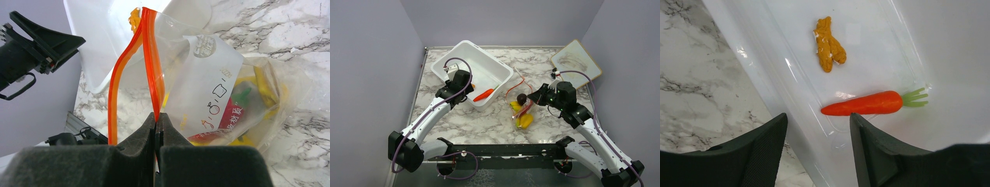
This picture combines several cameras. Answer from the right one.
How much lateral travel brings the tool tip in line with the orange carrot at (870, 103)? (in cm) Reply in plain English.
The TCP must translate sideways to align with the orange carrot at (870, 103), by 8.3 cm to the right.
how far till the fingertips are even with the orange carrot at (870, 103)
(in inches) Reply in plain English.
For the fingertips to be even with the orange carrot at (870, 103), the arm must advance 3.6 in.
